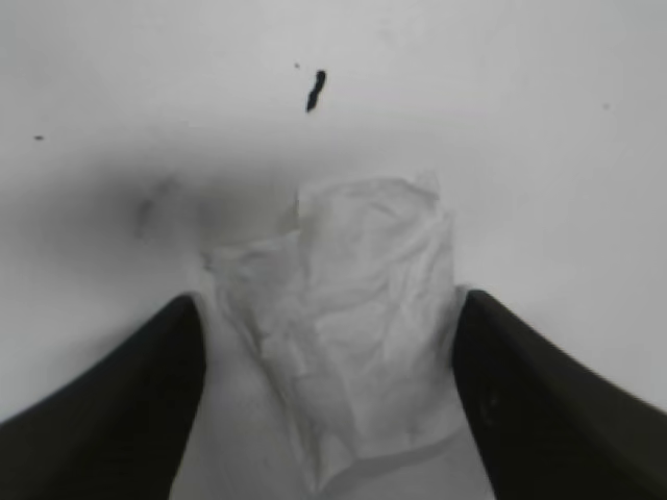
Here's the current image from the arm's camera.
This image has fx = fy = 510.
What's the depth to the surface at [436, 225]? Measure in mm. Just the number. 108
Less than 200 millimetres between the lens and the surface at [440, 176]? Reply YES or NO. YES.
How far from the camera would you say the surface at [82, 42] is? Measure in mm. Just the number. 105
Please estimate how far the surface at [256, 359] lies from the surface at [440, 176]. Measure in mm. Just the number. 59
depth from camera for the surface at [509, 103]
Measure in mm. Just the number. 112
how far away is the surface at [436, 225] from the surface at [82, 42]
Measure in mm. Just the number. 82
